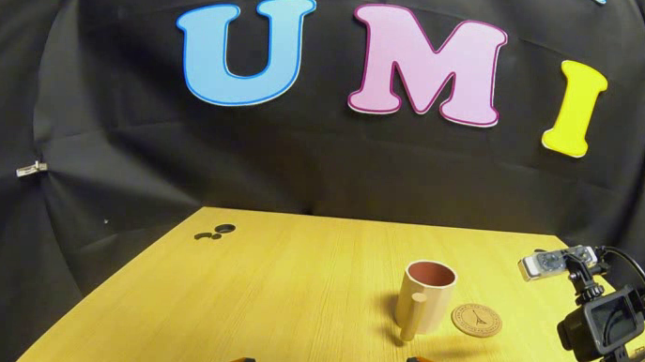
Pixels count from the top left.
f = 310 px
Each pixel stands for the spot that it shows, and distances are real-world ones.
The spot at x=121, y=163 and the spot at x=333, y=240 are 61.2 cm apart.
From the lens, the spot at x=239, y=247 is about 62.5 cm away.
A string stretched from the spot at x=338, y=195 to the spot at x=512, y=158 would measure 46.3 cm.
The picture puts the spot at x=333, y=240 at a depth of 66.9 cm.
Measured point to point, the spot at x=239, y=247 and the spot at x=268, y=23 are 57.2 cm apart.
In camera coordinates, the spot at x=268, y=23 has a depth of 58.7 cm.
